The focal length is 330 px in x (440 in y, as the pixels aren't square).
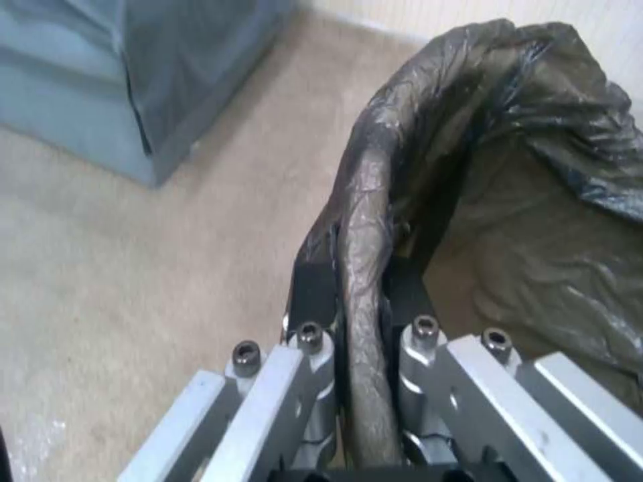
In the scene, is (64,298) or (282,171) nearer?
(64,298)

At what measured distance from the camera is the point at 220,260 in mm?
594

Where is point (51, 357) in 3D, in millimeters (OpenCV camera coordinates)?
(-389, 120, 475)

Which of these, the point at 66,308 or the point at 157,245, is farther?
the point at 157,245

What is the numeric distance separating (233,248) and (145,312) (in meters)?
0.165

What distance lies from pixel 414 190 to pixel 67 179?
0.716 metres

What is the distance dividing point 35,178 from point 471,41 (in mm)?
771

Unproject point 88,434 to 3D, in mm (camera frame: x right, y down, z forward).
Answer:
(-306, 186, 433)

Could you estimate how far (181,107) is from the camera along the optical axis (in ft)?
1.868

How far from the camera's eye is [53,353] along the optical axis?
0.477m

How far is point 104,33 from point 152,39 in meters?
0.062

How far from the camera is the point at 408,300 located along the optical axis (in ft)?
0.365

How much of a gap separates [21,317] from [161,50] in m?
0.367

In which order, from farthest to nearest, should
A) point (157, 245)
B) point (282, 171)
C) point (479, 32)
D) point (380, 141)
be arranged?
point (282, 171) > point (157, 245) > point (479, 32) > point (380, 141)

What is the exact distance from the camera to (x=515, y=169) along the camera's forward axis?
0.192 m

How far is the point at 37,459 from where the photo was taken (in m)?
0.413

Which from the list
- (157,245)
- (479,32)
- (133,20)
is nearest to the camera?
(479,32)

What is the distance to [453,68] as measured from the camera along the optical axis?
15.0 cm

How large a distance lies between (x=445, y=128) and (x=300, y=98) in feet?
2.506

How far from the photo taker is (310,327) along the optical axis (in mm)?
102

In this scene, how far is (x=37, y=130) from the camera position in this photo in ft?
2.114

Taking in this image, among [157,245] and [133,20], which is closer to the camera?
[133,20]

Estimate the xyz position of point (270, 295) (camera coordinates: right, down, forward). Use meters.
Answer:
(-0.085, 0.064, 0.573)
